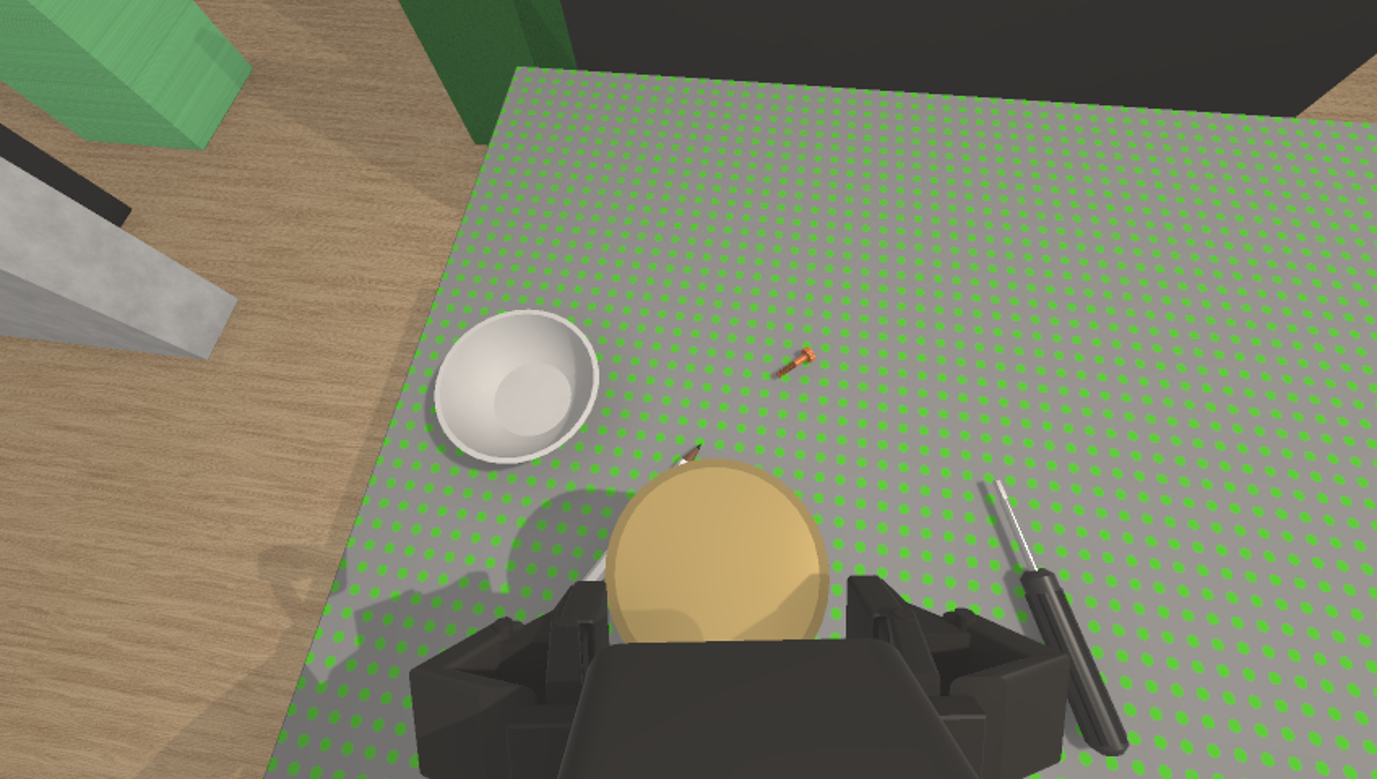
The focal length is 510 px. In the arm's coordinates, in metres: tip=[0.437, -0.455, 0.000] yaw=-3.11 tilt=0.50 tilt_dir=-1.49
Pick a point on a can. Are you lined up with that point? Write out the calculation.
Can: pixel (716, 559)
Where the gripper would land: (726, 617)
Error right in the picture ≈ -0.001 m
Error up in the picture ≈ 0.017 m
Picture right, in the arm's axes = (cos(yaw), sin(yaw)) = (cos(-3.11), sin(-3.11)) = (-1.000, -0.032)
Picture up, in the arm's axes = (-sin(yaw), cos(yaw)) = (0.032, -1.000)
Move = error right × picture right + error up × picture up = -0.001 × (-1.000, -0.032) + 0.017 × (0.032, -1.000) = (0.002, -0.017) m
Target = tip + move = (0.437, -0.455) + (0.002, -0.017) = (0.439, -0.472) m
Distance to move = √(0.002² + (-0.017)²) = 0.017 m
Lined up (within 0.02 m)? 0.017 < 0.02, so yes
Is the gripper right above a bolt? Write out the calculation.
Bolt: pixel (798, 361)
Where the gripper would land: (726, 617)
Error right in the picture ≈ 0.052 m
Error up in the picture ≈ 0.131 m
Picture right, in the arm's axes = (cos(yaw), sin(yaw)) = (cos(-3.11), sin(-3.11)) = (-1.000, -0.032)
Picture up, in the arm's axes = (-sin(yaw), cos(yaw)) = (0.032, -1.000)
Move = error right × picture right + error up × picture up = 0.052 × (-1.000, -0.032) + 0.131 × (0.032, -1.000) = (-0.048, -0.133) m
Target = tip + move = (0.437, -0.455) + (-0.048, -0.133) = (0.389, -0.588) m
Distance to move = √((-0.048)² + (-0.133)²) = 0.141 m
Lined up (within 0.02 m)? 0.141 ≥ 0.02, so no
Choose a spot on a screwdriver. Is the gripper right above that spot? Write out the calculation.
Screwdriver: pixel (1069, 640)
Where the gripper would land: (726, 617)
Error right in the picture ≈ 0.163 m
Error up in the picture ≈ -0.018 m
Picture right, in the arm's axes = (cos(yaw), sin(yaw)) = (cos(-3.11), sin(-3.11)) = (-1.000, -0.032)
Picture up, in the arm's axes = (-sin(yaw), cos(yaw)) = (0.032, -1.000)
Move = error right × picture right + error up × picture up = 0.163 × (-1.000, -0.032) + (-0.018) × (0.032, -1.000) = (-0.164, 0.013) m
Target = tip + move = (0.437, -0.455) + (-0.164, 0.013) = (0.273, -0.442) m
Distance to move = √((-0.164)² + 0.013²) = 0.165 m
Lined up (within 0.02 m)? 0.165 ≥ 0.02, so no
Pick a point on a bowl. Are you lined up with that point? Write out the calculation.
Bowl: pixel (517, 387)
Where the gripper would land: (726, 617)
Error right in the picture ≈ -0.115 m
Error up in the picture ≈ 0.121 m
Picture right, in the arm's axes = (cos(yaw), sin(yaw)) = (cos(-3.11), sin(-3.11)) = (-1.000, -0.032)
Picture up, in the arm's axes = (-sin(yaw), cos(yaw)) = (0.032, -1.000)
Move = error right × picture right + error up × picture up = -0.115 × (-1.000, -0.032) + 0.121 × (0.032, -1.000) = (0.119, -0.117) m
Target = tip + move = (0.437, -0.455) + (0.119, -0.117) = (0.556, -0.572) m
Distance to move = √(0.119² + (-0.117)²) = 0.167 m
Lined up (within 0.02 m)? 0.167 ≥ 0.02, so no
